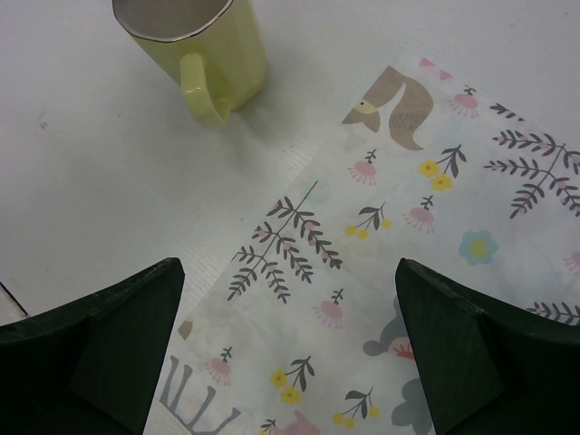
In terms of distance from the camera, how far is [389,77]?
11.52 inches

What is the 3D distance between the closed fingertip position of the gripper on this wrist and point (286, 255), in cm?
13.7

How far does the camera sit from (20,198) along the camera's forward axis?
343 millimetres

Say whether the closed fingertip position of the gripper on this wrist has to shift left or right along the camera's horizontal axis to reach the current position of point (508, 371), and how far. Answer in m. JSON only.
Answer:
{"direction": "right", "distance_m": 0.044}

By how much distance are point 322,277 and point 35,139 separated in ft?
1.025

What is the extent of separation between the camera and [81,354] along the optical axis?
80mm

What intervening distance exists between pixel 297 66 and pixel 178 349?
25.8 cm

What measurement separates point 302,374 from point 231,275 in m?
0.094

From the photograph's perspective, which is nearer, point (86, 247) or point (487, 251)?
point (487, 251)

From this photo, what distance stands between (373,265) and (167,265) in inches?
6.92

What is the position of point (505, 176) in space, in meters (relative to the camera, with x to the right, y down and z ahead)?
(0.162, -0.030, 0.262)

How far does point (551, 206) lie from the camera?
253mm

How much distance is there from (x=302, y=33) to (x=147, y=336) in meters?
0.289

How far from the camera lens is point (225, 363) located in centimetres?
28.0

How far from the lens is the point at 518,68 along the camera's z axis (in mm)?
275

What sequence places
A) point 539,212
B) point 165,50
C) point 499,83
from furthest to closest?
point 499,83, point 539,212, point 165,50

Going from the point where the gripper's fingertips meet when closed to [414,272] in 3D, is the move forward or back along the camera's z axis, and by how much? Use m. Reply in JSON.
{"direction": "back", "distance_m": 0.024}

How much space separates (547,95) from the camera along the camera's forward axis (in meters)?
0.267

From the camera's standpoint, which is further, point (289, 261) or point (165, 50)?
point (289, 261)

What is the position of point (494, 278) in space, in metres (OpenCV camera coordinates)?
(0.148, 0.045, 0.252)

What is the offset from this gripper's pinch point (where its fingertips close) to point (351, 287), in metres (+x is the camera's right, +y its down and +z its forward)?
(0.049, 0.033, 0.121)

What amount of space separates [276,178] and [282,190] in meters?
0.012

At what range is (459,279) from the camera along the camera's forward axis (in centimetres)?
25.6

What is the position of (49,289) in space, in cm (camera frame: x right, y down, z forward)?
(-21.6, 6.7, 32.0)

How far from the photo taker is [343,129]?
0.961 ft

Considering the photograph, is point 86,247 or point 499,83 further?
point 86,247

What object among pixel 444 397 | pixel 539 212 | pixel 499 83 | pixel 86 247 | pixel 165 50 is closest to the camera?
pixel 444 397
